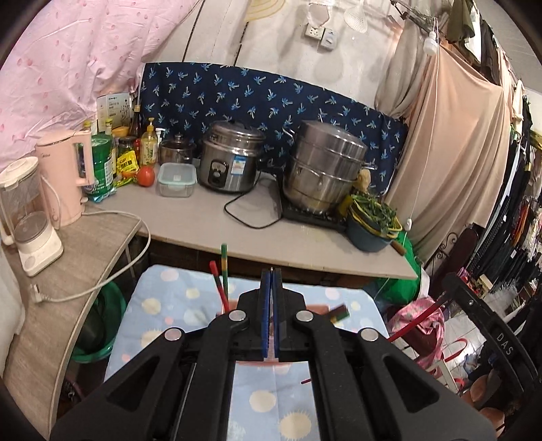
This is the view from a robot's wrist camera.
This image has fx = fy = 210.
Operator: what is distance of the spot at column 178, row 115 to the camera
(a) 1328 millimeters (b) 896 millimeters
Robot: b
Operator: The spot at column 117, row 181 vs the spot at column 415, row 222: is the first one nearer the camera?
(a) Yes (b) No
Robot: a
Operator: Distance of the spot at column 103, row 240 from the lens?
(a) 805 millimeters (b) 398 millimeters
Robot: b
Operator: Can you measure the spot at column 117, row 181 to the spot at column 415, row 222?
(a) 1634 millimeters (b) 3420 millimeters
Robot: a
